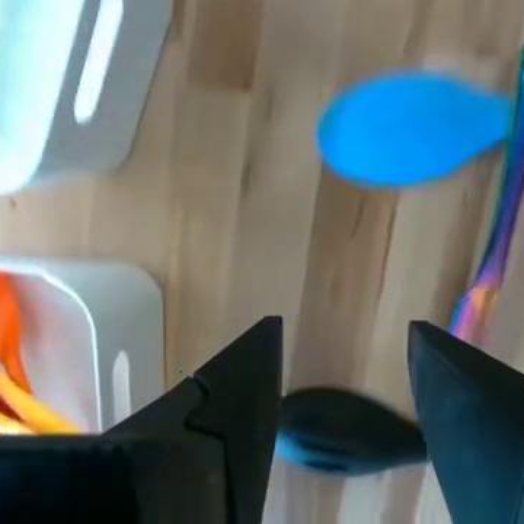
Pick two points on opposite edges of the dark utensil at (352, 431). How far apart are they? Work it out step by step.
True span: about 4.6 cm
Edge pixels: (348, 474), (356, 391)
Span in the image = sqrt((356 - 348)^2 + (474 - 391)^2) = 83 px
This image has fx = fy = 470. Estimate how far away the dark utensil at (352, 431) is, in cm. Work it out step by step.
Distance from the camera = focal length * true span / span in the image = 470 * 4.6 / 83 = 26.0 cm
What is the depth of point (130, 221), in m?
0.281
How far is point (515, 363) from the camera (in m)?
0.253
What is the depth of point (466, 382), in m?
0.076
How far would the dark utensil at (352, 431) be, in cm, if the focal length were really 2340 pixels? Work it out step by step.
Distance from the camera = focal length * true span / span in the image = 2340 * 4.6 / 83 = 129.7 cm
